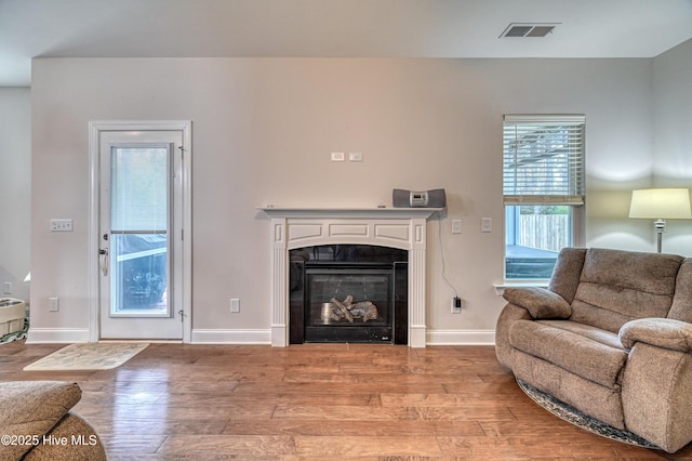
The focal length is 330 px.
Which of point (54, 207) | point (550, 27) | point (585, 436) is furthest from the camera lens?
point (54, 207)

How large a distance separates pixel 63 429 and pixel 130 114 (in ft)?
9.88

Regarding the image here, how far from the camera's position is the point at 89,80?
3162 mm

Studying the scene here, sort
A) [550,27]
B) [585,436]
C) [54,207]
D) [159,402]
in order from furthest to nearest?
[54,207] → [550,27] → [159,402] → [585,436]

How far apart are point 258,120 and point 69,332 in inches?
106

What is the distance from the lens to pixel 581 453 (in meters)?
1.67

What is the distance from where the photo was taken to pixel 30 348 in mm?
3008

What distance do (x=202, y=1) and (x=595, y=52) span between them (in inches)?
131

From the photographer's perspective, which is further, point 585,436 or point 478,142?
point 478,142

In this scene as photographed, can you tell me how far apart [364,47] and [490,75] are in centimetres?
124

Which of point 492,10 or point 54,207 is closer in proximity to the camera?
point 492,10

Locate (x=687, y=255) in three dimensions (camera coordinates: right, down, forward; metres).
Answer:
(2.94, 0.22, 2.88)

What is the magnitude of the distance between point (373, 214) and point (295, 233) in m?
0.75

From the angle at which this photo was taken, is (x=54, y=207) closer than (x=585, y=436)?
No

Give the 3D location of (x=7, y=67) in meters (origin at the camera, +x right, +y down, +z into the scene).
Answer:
(-3.36, -1.61, 3.31)

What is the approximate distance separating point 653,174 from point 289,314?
3.69 metres

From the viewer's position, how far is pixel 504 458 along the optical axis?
5.38 feet

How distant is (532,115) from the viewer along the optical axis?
10.5 ft

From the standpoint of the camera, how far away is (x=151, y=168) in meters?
3.19

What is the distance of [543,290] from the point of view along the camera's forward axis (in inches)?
101

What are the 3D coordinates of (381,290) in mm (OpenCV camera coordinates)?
(340, 580, 3229)

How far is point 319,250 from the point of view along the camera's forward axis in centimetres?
317

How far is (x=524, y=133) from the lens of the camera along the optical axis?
323 centimetres
